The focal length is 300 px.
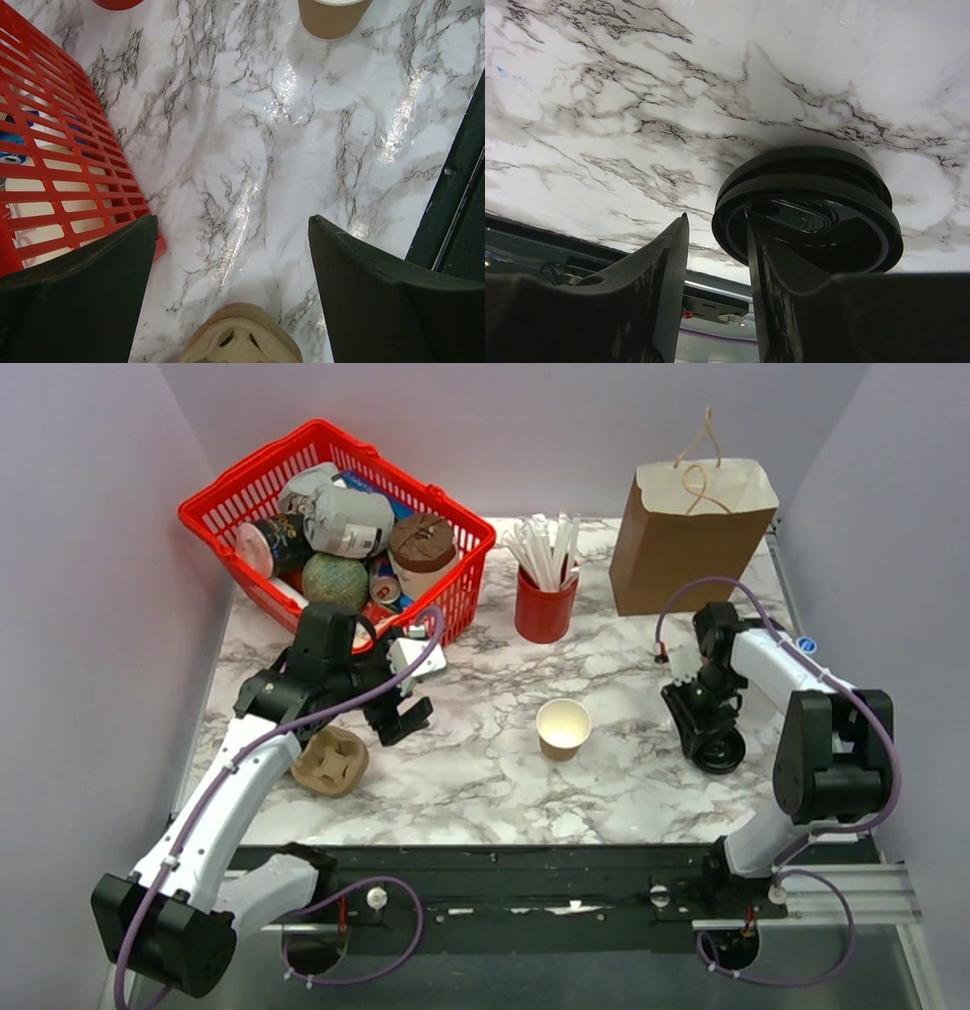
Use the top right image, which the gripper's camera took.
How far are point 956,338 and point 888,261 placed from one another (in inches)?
4.89

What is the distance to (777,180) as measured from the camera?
0.12 meters

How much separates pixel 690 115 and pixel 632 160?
51mm

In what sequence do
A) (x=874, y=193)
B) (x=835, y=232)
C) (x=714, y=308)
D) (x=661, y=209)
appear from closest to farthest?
1. (x=874, y=193)
2. (x=835, y=232)
3. (x=661, y=209)
4. (x=714, y=308)

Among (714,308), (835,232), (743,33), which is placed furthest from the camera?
(714,308)

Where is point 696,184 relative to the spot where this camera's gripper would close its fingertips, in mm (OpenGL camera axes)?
(-14, 19, -32)

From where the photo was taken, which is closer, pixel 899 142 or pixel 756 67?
pixel 756 67

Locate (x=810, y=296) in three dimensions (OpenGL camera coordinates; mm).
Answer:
(12, -16, -42)

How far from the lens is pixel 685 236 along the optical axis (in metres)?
0.14

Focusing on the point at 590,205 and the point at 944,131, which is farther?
the point at 590,205

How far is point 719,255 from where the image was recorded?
0.821 feet

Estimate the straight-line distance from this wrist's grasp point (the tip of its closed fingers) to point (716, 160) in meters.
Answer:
0.04

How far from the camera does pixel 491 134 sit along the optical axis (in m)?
0.17

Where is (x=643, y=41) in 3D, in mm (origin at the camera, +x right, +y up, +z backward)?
(-34, 56, -115)

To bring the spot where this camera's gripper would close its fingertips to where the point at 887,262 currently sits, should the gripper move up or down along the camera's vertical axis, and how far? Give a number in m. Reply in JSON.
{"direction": "down", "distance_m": 0.018}

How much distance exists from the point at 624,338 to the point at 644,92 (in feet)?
0.34

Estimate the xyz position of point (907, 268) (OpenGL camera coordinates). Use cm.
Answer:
(14.1, -6.8, -23.3)

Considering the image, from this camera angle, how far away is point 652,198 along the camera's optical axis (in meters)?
0.20

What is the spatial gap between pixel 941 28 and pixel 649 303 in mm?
127

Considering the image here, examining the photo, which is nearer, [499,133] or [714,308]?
[499,133]

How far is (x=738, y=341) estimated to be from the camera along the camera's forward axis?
17.63 inches

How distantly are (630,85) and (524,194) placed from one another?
141 millimetres

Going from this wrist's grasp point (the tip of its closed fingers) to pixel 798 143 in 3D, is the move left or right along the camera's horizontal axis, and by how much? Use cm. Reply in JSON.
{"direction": "right", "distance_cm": 4.0}

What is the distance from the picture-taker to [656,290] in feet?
0.27

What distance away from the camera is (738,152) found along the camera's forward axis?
15.6 centimetres

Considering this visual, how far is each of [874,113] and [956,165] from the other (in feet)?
0.19

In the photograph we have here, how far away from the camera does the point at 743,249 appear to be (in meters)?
0.17
